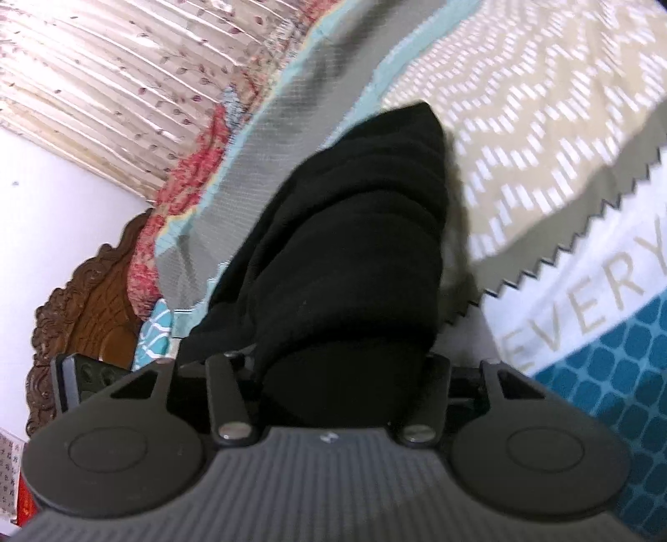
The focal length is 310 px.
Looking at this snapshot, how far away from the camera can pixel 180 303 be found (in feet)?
2.831

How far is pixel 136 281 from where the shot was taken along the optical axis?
958mm

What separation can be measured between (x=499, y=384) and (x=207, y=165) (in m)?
1.154

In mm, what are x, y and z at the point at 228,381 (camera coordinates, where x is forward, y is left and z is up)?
(77, 28, -30)

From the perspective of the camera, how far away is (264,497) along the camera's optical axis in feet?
0.136

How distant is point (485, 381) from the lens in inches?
2.99

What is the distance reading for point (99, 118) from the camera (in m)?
1.044

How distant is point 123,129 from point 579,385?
1.662 meters

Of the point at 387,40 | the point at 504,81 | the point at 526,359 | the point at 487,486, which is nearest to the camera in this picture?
the point at 487,486

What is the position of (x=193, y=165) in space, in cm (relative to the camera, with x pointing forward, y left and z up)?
(109.4, 54.9, 42.0)

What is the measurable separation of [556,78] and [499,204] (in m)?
0.085

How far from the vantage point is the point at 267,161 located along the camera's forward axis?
0.624 meters

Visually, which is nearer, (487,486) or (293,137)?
(487,486)

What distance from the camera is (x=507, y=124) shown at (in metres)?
0.139

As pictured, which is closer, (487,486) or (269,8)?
(487,486)

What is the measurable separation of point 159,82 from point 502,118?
1.418 meters

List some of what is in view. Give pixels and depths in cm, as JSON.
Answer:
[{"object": "carved wooden headboard", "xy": [87, 300], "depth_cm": 89.6}]

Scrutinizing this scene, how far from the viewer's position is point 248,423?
0.202ft
